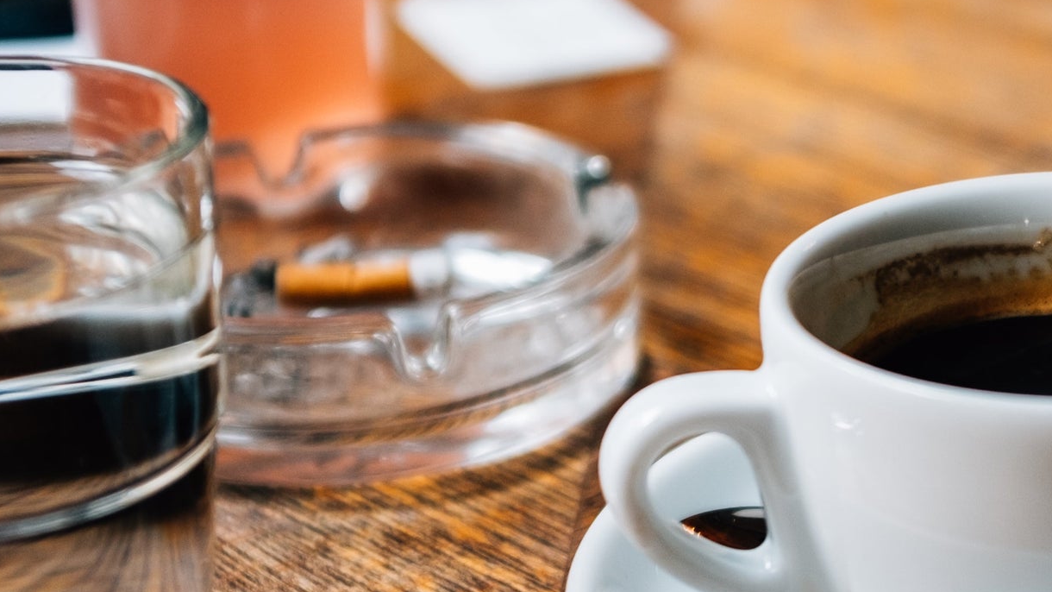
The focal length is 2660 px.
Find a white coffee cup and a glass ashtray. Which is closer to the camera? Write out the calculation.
White coffee cup: at (1050, 485), depth ≈ 34.3 cm
Glass ashtray: at (419, 299), depth ≈ 50.7 cm
Comparison: 34.3 < 50.7
Closer: white coffee cup
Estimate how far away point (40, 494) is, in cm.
34.5
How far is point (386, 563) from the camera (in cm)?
43.4
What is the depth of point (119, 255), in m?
0.347
